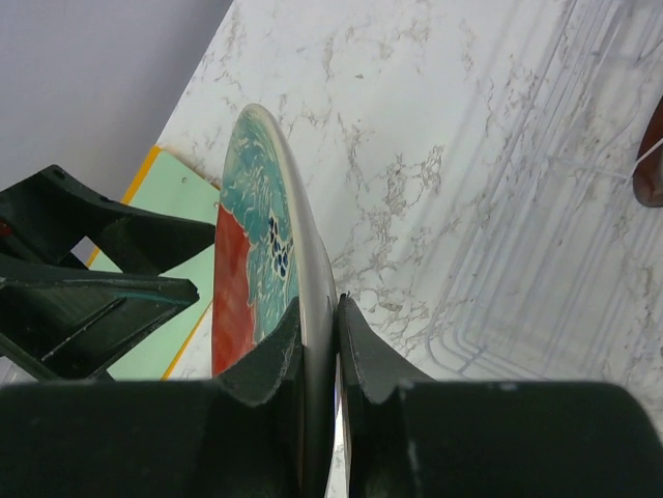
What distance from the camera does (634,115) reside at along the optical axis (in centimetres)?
37.9

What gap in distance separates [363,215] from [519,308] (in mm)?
194

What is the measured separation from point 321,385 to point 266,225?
0.120m

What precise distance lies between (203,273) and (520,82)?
1.471 feet

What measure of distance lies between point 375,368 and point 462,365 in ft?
1.147

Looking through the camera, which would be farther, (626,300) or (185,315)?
(185,315)

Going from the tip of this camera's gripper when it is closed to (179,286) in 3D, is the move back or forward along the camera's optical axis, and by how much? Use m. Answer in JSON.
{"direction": "forward", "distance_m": 0.065}

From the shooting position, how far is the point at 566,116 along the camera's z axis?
1.328 feet

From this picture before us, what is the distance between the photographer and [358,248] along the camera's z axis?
470 mm

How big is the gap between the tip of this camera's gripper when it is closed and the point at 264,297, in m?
0.079

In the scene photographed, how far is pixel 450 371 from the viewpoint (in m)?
0.402

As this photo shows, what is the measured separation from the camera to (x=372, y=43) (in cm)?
52.1

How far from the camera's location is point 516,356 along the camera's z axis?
38.0 centimetres

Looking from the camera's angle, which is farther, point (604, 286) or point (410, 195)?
point (410, 195)

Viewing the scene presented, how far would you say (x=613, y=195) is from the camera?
373mm

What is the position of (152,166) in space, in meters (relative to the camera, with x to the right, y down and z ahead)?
(-0.270, -0.127, 0.616)

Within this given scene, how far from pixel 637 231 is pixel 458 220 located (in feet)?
0.515

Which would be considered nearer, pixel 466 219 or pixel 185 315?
pixel 466 219

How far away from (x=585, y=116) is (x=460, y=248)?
0.177 meters

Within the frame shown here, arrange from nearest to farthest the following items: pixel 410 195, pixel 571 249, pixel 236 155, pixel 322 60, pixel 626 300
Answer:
pixel 236 155, pixel 626 300, pixel 571 249, pixel 410 195, pixel 322 60

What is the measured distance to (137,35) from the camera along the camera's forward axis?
2.015ft

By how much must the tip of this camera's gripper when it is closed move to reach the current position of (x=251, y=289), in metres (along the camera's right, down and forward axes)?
(-0.045, 0.003, 0.092)

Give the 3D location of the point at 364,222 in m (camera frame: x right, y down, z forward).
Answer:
(0.040, -0.032, 0.474)

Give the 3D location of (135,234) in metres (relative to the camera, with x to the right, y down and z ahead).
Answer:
(-0.136, -0.010, 0.282)

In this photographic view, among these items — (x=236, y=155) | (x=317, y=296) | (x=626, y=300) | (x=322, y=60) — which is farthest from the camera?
(x=322, y=60)

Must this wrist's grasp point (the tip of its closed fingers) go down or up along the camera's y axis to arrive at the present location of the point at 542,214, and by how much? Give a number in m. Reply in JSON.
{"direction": "up", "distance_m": 0.056}

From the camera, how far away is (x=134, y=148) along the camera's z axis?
69.1 centimetres
